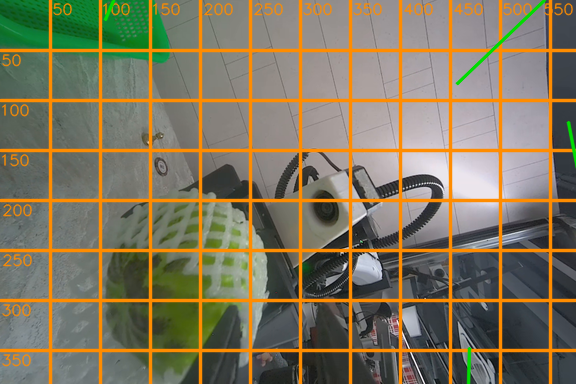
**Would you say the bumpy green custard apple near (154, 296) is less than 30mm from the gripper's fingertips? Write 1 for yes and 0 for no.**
0

